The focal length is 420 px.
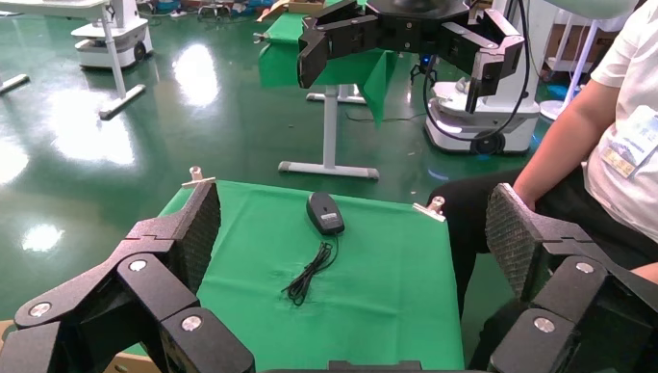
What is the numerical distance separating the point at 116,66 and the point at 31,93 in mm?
820

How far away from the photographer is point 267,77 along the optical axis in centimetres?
187.5

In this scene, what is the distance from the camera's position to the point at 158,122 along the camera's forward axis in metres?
2.943

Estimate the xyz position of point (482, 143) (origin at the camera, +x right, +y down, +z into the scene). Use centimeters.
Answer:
(95.5, -27.1, 260.0)

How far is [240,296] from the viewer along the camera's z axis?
717 millimetres

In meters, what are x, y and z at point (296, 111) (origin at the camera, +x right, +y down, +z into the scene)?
(-0.250, -0.581, 3.224)

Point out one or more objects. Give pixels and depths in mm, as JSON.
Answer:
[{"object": "seated person", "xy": [649, 130], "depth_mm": 672}, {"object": "black mouse", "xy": [325, 214], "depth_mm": 865}]

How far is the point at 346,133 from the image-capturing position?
2943 mm

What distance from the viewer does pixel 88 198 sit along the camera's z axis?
7.252 ft

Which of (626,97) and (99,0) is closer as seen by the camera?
(626,97)

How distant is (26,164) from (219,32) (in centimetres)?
304.8

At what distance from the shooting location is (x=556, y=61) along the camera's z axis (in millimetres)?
3734

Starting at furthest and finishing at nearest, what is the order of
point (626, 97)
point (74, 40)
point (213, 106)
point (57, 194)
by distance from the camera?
point (74, 40)
point (213, 106)
point (57, 194)
point (626, 97)

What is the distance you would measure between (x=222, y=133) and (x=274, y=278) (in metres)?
2.272

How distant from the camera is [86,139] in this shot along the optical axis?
270.7 centimetres

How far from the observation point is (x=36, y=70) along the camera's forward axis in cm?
362.4

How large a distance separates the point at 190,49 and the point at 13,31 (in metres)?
2.059

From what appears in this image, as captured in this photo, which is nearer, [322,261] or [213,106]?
[322,261]
